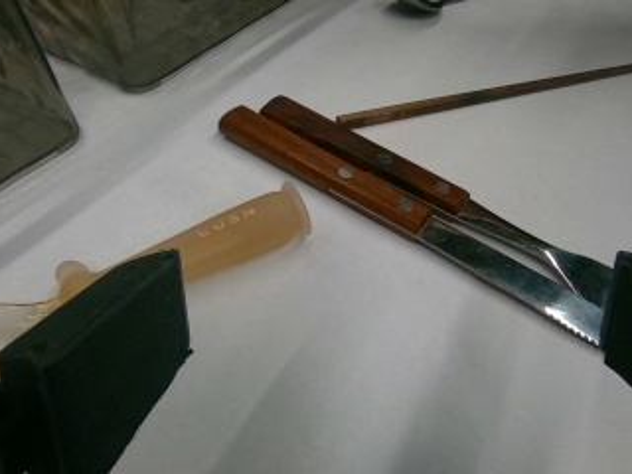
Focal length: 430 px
What's the 3D distance the translucent spoon at (222, 232) to the wood-handled knife at (401, 202)? 6.6 cm
What's the 3D distance the spot at (597, 89) to the spot at (149, 210)? 24.5 cm
What's the 3D distance the spot at (311, 309) to the spot at (413, 99)? 13.2 cm
What's the 3D distance the spot at (320, 234) to the spot at (474, 271)? 5.8 cm
